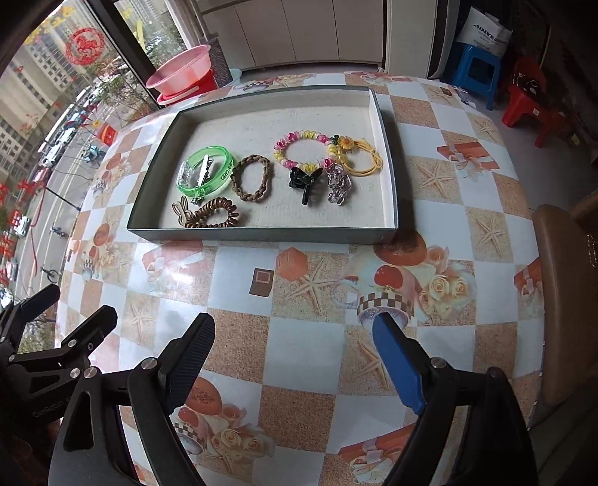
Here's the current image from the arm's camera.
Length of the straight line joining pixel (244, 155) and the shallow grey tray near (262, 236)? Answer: 120 mm.
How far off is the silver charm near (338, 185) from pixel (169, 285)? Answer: 209 mm.
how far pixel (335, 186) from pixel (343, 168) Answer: 29 mm.
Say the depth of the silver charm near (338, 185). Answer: 214 mm.
